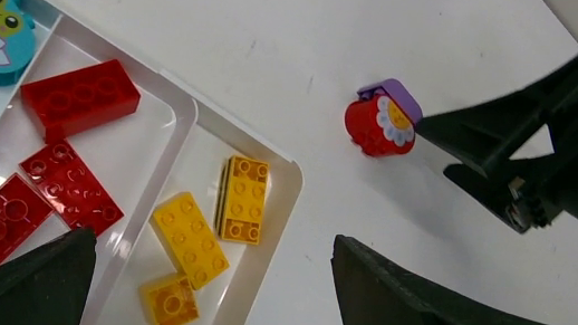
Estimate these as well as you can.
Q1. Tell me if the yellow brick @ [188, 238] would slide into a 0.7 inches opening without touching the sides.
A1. no

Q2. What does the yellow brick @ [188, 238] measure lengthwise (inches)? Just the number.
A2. 2.5

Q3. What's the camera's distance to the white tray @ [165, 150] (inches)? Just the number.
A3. 12.4

